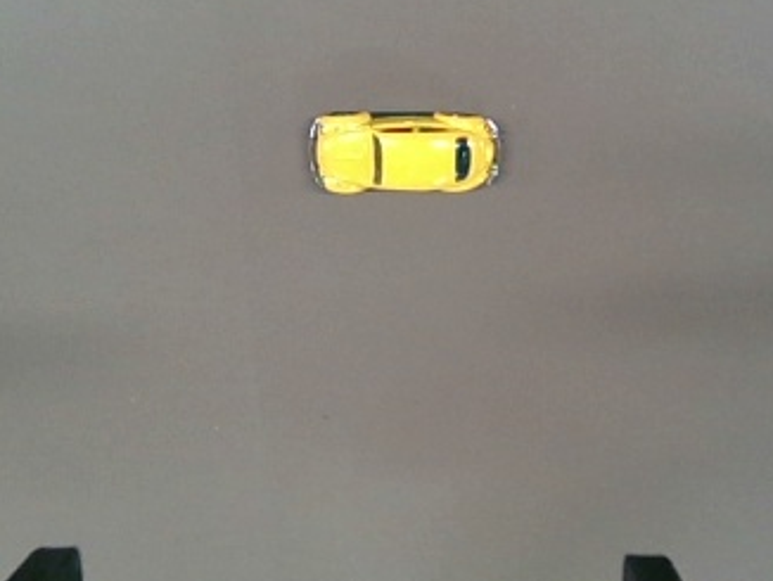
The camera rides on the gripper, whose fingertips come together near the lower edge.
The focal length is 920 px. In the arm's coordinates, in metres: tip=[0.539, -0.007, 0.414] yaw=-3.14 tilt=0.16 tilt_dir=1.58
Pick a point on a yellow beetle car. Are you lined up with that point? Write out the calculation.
Yellow beetle car: at (411, 152)
Where the gripper would land: (393, 166)
Gap right in the image ≈ 0.010 m
Gap up in the image ≈ 0.008 m
Image right, in the arm's axes = (cos(yaw), sin(yaw)) = (cos(-3.14), sin(-3.14)) = (-1.000, -0.002)
Image up, in the arm's axes = (-sin(yaw), cos(yaw)) = (0.002, -1.000)
Move = gap right × image right + gap up × image up = 0.010 × (-1.000, -0.002) + 0.008 × (0.002, -1.000) = (-0.010, -0.008) m
New position = tip + move = (0.539, -0.007) + (-0.010, -0.008) = (0.529, -0.015) m
Length of the move = √((-0.010)² + (-0.008)²) = 0.013 m
Lined up (within 0.02 m)? 0.013 < 0.02, so yes
